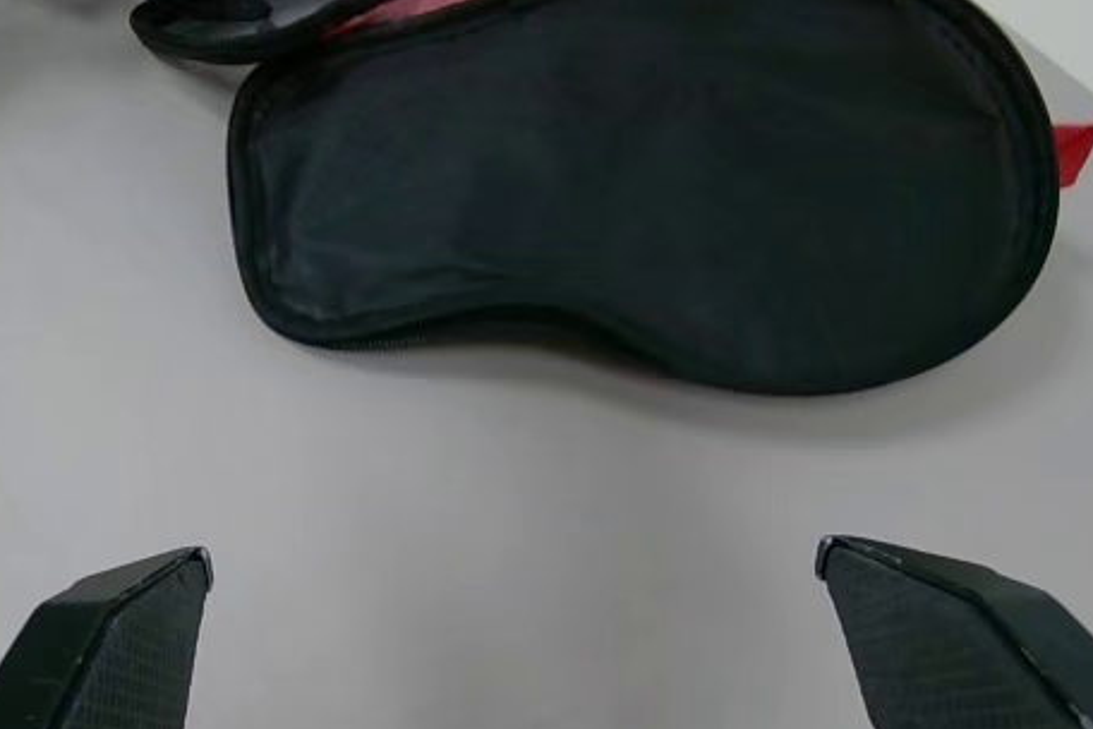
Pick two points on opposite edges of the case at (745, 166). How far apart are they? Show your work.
True size ~ 26.9 cm
Edge pixels: (228, 166), (1055, 166)
Size in the image = 1055 - 228 = 827 px
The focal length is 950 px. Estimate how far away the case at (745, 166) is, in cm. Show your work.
Distance from the camera = focal length * true size / size in the image = 950 * 26.9 / 827 = 30.9 cm
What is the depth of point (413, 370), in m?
0.299
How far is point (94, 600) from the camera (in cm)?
8.1
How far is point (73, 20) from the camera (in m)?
0.371
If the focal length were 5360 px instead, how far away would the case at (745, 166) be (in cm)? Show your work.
Distance from the camera = focal length * true size / size in the image = 5360 * 26.9 / 827 = 174.3 cm
